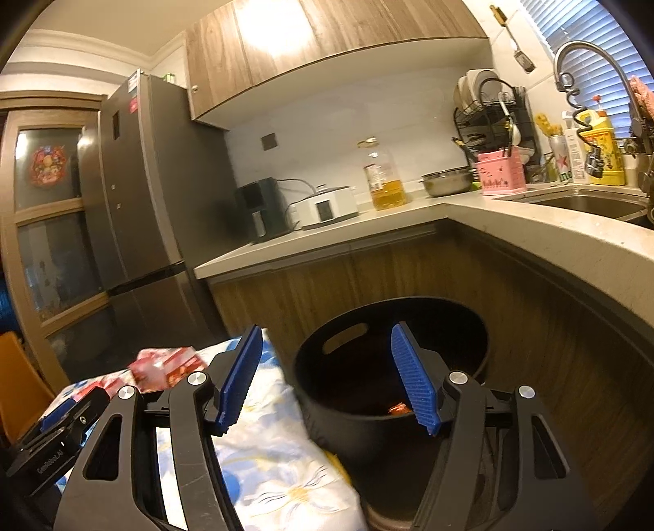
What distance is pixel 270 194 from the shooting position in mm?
1214

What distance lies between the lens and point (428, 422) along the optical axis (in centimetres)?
6.6

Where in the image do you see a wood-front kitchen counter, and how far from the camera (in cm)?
(327, 241), 83.1 cm

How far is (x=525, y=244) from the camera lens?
27.5 cm

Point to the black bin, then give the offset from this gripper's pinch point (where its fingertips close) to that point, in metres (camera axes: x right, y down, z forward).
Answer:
(388, 367), offset (0.102, 0.127, 0.254)

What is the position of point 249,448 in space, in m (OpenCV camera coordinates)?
(-0.089, 0.213, 0.233)

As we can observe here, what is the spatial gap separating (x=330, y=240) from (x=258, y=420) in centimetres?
62.7

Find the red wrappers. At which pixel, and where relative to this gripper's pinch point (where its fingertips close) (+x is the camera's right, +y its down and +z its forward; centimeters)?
[167, 365], offset (-24.0, 11.2, 18.0)

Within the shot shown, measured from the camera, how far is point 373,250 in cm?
82.3

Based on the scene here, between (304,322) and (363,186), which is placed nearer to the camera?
(304,322)

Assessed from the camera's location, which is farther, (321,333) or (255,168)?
(255,168)

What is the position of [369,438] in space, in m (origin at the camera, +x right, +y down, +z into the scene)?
(0.038, 0.144, 0.176)

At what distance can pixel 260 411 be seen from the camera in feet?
1.005

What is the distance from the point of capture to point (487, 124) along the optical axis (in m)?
0.972

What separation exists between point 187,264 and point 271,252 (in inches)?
15.12

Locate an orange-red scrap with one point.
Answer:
[398,409]

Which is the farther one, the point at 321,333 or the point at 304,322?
the point at 304,322

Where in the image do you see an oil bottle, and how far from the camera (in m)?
(384, 175), 1.057 m

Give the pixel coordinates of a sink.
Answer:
(580, 204)

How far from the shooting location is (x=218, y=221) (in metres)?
1.194

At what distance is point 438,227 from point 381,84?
0.952m

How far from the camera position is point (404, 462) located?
18.4cm

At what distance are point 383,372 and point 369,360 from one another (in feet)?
0.119
